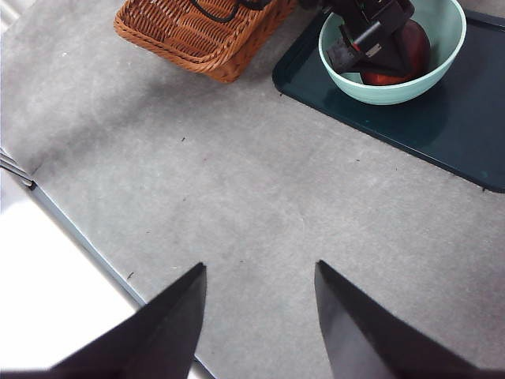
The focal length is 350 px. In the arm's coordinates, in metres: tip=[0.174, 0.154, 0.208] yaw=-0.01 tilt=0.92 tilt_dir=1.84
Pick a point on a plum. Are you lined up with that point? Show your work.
Plum: pixel (409, 47)
Where the gripper would land if it went straight down: (340, 336)
Gap right in the image ≈ 0.088 m
Gap up in the image ≈ 0.213 m
Image right, in the arm's axes = (cos(yaw), sin(yaw)) = (cos(-0.01), sin(-0.01)) = (1.000, -0.010)
Image up, in the arm's axes = (-sin(yaw), cos(yaw)) = (0.010, 1.000)
Move = gap right * image right + gap up * image up = 0.088 * (1.000, -0.010) + 0.213 * (0.010, 1.000) = (0.090, 0.212) m
Target = tip + move = (0.174, 0.154) + (0.090, 0.212) = (0.264, 0.366) m
Distance to move = sqrt(0.090^2 + 0.212^2) = 0.230 m
Lined up (within 0.02 m)? 0.230 >= 0.02, so no
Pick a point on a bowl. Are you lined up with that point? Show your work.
Bowl: pixel (394, 86)
Where the gripper would land if it went straight down: (340, 336)
Gap right in the image ≈ 0.070 m
Gap up in the image ≈ 0.175 m
Image right, in the arm's axes = (cos(yaw), sin(yaw)) = (cos(-0.01), sin(-0.01)) = (1.000, -0.010)
Image up, in the arm's axes = (-sin(yaw), cos(yaw)) = (0.010, 1.000)
Move = gap right * image right + gap up * image up = 0.070 * (1.000, -0.010) + 0.175 * (0.010, 1.000) = (0.072, 0.174) m
Target = tip + move = (0.174, 0.154) + (0.072, 0.174) = (0.246, 0.328) m
Distance to move = sqrt(0.072^2 + 0.174^2) = 0.188 m
Lined up (within 0.02 m)? 0.188 >= 0.02, so no
